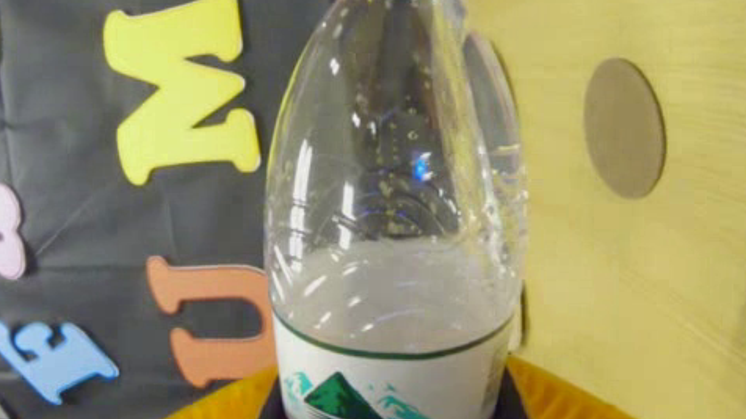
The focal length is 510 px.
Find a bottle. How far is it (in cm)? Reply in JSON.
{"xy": [392, 209], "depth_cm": 9.5}
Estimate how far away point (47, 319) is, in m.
0.950
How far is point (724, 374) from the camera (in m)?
0.243
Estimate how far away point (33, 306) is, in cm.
94.7
